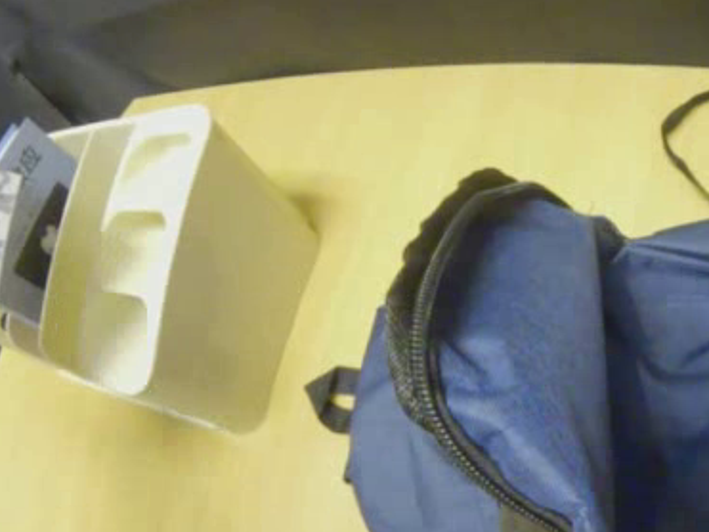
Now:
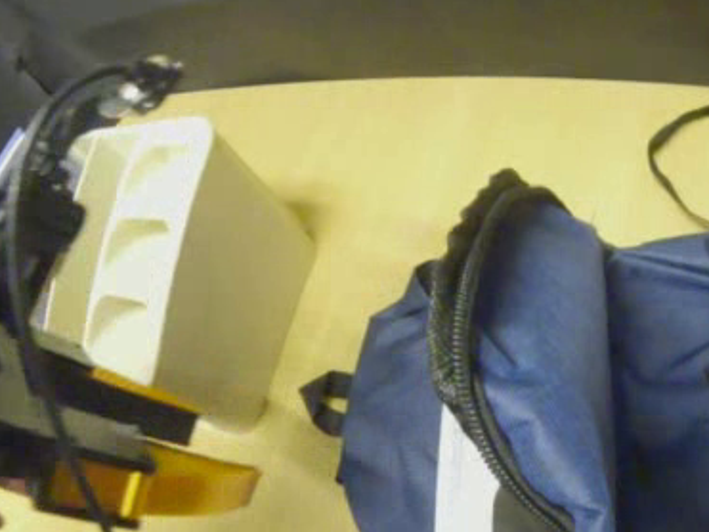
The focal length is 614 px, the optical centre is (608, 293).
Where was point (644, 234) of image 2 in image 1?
[659, 220]
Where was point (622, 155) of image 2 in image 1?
[634, 140]
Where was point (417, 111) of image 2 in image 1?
[422, 101]
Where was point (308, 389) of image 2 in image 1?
[314, 386]
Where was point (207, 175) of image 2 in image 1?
[205, 167]
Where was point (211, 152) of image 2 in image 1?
[209, 143]
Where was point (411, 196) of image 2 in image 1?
[418, 187]
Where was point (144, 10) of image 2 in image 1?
[141, 6]
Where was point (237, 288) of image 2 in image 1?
[240, 281]
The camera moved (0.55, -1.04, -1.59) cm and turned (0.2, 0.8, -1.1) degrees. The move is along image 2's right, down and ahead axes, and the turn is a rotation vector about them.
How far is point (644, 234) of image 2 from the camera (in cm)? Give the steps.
Same point in image 1: (659, 220)
Lens distortion: too large to triangulate
Depth by eye ≈ 51.0 cm
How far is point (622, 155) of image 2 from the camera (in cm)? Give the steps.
Same point in image 1: (634, 140)
Lens distortion: too large to triangulate
Depth by eye ≈ 55.0 cm
